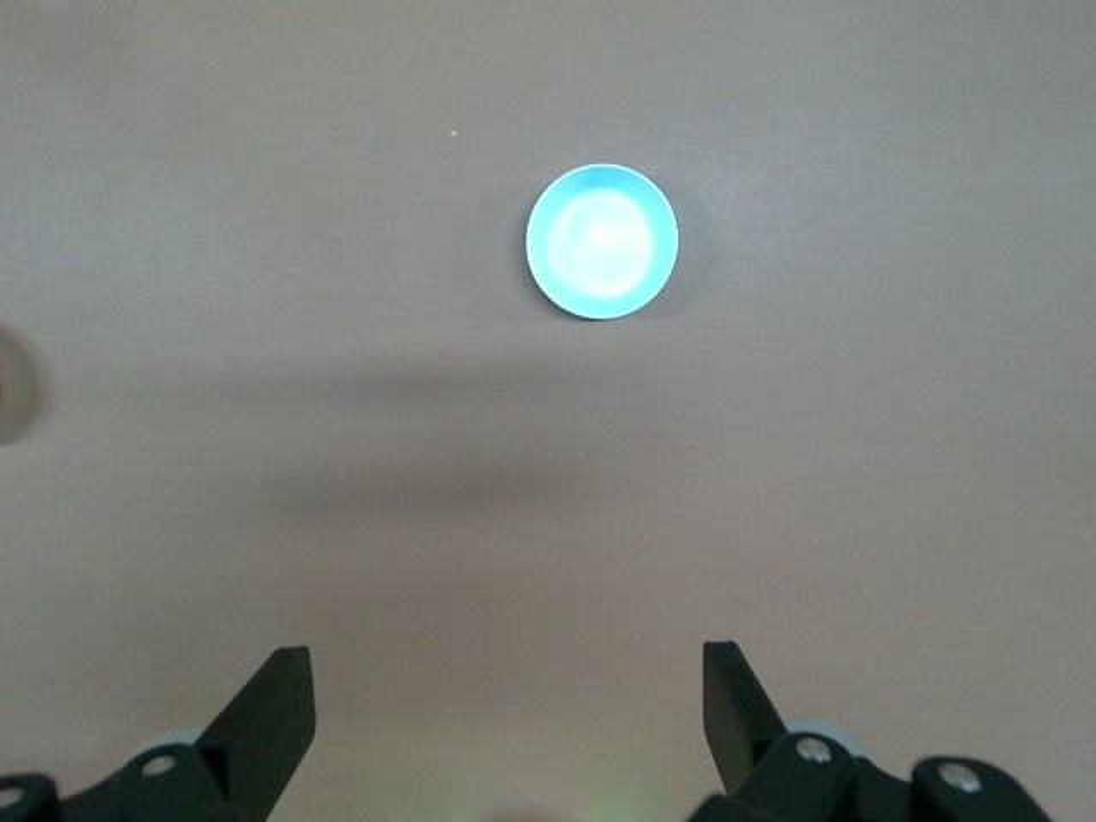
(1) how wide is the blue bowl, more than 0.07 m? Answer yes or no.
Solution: Yes.
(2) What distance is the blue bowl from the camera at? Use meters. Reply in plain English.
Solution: From where the picture was taken, the blue bowl is about 0.560 m away.
